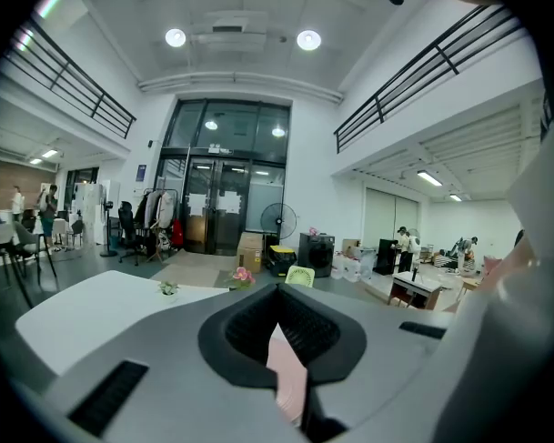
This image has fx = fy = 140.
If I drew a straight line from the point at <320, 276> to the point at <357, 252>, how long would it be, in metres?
1.420 metres
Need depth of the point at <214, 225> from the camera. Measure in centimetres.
361.4 centimetres
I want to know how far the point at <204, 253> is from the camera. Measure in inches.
141.6 inches
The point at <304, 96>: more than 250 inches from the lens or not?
no
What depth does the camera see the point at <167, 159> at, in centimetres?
335.6 centimetres
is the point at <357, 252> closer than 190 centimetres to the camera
no
